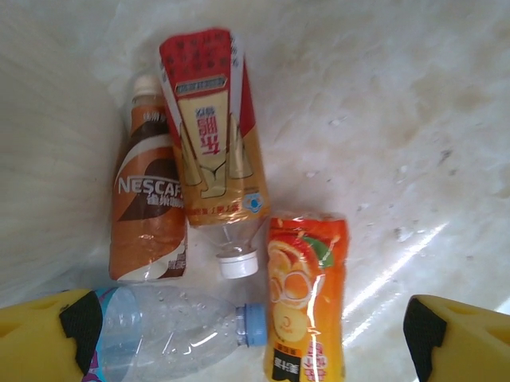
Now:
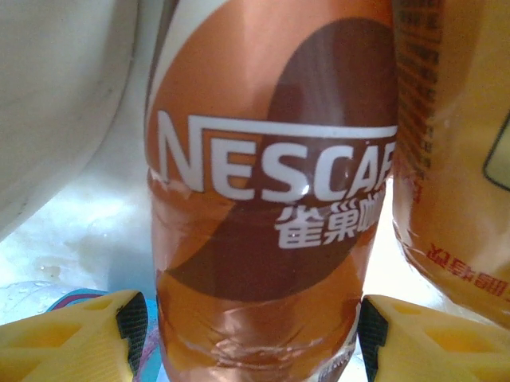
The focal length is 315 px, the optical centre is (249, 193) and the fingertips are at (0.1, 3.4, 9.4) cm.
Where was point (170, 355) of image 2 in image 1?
[114, 257]
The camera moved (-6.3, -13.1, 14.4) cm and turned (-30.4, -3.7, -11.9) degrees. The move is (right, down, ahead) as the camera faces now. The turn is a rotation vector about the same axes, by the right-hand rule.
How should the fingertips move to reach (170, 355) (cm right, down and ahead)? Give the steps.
In image 1: (114, 257)
Lens distortion: small
With the camera's turn undone = (114, 257) rotated by (30.4, 3.7, 11.9) degrees = (138, 58)
Parallax in y = 58 - 355 = -297 px
Pixels from centre = 58 - 193 = -135 px
Depth = (focal length * move down - pixels from centre * move ahead) / parallax = (315 * (-13.1) - (-135) * 14.4) / (-297) = (-4126.5 - (-1944)) / (-297) = -2182.5 / (-297) = 7.3 cm
Right of the camera = (x - centre x) * depth / focal length = (170 - 249) * 7.3 / 315 = -1.8 cm
Down from the camera = (y - centre y) * depth / focal length = (355 - 193) * 7.3 / 315 = 3.8 cm
From the fingertips = (right, down, depth) - fingertips = (-1.8, 3.8, 7.3) - (0.1, 3.4, 9.4) = (-1.9, 0.4, -2.1) cm
If I closed now, would that point be between the fingertips? yes
